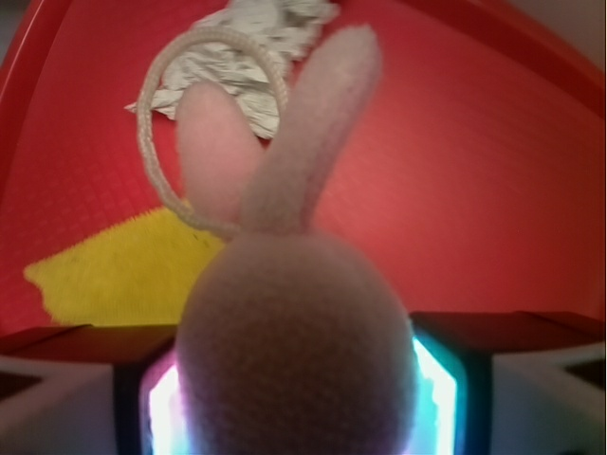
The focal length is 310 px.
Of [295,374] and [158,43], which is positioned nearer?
[295,374]

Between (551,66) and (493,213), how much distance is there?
93 millimetres

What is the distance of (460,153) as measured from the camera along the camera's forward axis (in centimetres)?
17.2

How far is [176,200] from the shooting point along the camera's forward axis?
0.524 feet

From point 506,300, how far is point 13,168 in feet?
0.987

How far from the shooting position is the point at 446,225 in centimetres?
17.7

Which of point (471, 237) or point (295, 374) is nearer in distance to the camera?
point (295, 374)

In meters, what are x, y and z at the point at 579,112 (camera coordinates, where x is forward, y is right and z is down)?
(0.172, 0.178, -0.074)

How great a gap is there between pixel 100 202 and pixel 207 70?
9.2 cm

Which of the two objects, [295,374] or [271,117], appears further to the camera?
[271,117]

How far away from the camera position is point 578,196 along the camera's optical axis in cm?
17.7

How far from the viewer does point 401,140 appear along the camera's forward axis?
0.170 m

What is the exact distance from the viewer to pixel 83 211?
16.9 cm

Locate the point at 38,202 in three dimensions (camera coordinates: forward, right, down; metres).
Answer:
(0.167, -0.141, -0.017)

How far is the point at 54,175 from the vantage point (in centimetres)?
16.6

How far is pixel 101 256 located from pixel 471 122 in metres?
0.219

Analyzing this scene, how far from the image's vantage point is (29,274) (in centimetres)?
17.0

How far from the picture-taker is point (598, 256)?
18.2 centimetres

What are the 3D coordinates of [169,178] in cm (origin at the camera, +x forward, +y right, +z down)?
(16.7, -6.4, -2.9)

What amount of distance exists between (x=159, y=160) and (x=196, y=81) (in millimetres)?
45

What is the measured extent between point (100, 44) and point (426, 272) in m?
0.223
